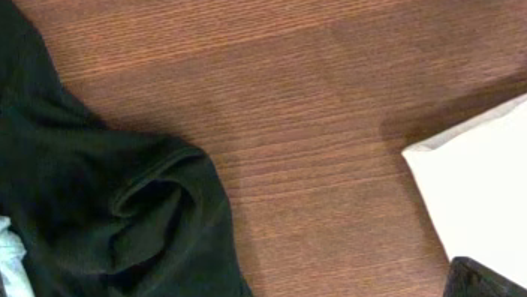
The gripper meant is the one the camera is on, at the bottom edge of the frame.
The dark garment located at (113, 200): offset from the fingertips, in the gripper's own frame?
6.7 cm left, 9.7 cm down and 16.0 cm forward.
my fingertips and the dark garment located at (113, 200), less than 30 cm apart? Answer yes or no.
Yes.
